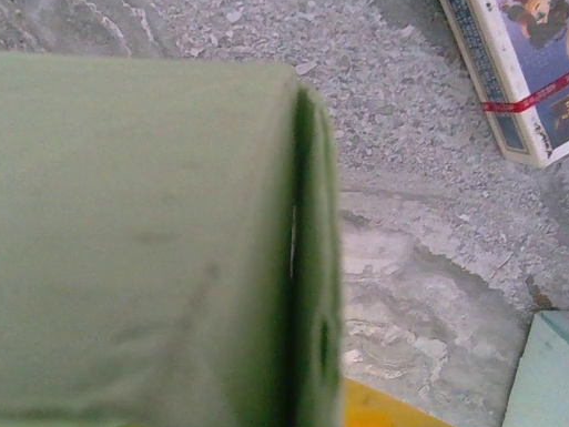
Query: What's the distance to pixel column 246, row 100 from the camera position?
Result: 4.8 inches
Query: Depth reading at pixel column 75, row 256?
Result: 4.6 inches
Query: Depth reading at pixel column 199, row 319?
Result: 4.6 inches
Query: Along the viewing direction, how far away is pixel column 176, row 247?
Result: 4.6 inches
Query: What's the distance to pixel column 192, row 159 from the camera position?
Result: 4.7 inches
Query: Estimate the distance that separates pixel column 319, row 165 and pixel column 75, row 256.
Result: 2.9 inches
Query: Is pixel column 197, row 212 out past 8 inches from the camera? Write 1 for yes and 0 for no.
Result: 0
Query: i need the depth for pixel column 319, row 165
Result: 5.2 inches
